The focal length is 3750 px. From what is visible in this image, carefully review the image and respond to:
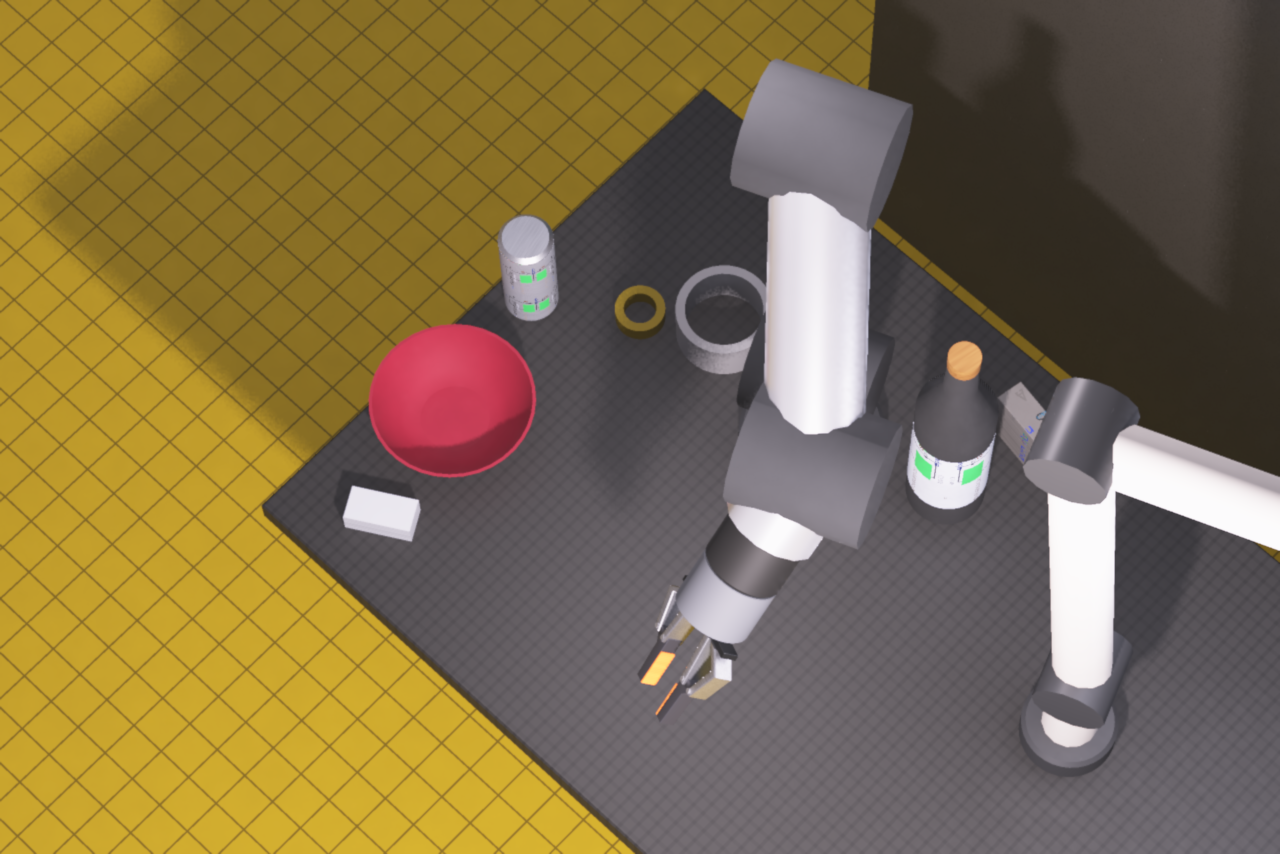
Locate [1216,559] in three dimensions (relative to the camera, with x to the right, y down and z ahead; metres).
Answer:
(0.546, 0.125, 3.549)

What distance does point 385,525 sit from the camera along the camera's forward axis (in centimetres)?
354.8

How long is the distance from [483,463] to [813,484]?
0.648 m

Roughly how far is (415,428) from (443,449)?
3.5cm

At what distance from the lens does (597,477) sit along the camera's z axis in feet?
11.788

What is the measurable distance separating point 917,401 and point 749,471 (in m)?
0.440

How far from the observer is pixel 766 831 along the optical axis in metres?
3.449

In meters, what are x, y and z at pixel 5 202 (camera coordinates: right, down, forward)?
(-0.756, -0.268, 4.470)

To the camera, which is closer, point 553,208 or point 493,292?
point 493,292

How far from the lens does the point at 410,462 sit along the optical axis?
356.5 centimetres

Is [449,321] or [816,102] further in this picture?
[449,321]

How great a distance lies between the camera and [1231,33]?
3.490 meters

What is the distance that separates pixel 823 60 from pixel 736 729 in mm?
1273

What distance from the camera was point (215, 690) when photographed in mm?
4220

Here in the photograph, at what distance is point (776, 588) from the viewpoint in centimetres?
308.3

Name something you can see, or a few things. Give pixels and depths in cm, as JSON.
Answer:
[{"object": "bottle", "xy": [952, 440], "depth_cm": 339.1}, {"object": "box", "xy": [381, 513], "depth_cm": 355.3}]

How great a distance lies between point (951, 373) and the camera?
331.5 centimetres

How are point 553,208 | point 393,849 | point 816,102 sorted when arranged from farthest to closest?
1. point 553,208
2. point 393,849
3. point 816,102
